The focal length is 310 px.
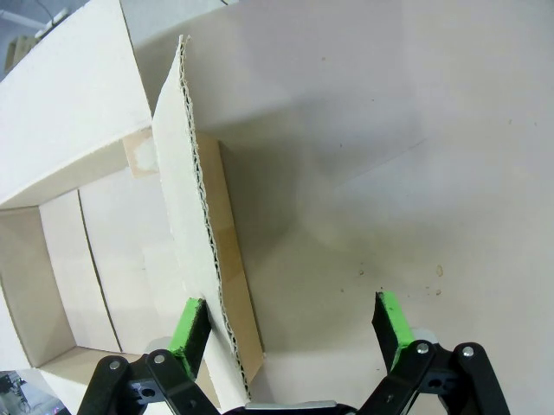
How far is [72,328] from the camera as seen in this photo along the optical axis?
41.4 cm

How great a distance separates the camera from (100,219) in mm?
361

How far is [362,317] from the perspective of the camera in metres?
0.290

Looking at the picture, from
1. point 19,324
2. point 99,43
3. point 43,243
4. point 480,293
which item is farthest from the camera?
point 43,243

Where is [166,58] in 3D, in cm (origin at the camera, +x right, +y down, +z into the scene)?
(-12.7, -17.8, 31.4)

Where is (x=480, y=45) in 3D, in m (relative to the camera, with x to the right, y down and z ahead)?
(0.197, -0.163, 0.227)

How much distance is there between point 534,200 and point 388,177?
0.508 ft

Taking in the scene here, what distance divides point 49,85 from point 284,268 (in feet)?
0.959

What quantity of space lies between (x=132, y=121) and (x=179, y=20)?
17.9 cm

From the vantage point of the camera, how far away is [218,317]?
126mm

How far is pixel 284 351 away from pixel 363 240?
0.147 metres

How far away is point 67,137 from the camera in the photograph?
23.5 centimetres

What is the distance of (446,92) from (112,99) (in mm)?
287

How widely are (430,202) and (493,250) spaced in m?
0.082

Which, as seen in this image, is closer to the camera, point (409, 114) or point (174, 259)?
point (409, 114)

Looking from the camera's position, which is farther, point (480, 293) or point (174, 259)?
point (174, 259)

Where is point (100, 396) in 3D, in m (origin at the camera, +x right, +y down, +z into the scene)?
(-0.053, 0.055, 0.073)

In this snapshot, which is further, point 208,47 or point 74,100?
point 208,47

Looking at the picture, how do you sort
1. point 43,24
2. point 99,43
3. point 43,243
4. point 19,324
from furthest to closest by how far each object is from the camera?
point 43,24, point 43,243, point 19,324, point 99,43

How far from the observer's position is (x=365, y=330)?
0.951 ft

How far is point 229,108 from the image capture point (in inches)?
11.86

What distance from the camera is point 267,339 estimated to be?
1.048 feet

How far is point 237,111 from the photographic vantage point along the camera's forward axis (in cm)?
30.0
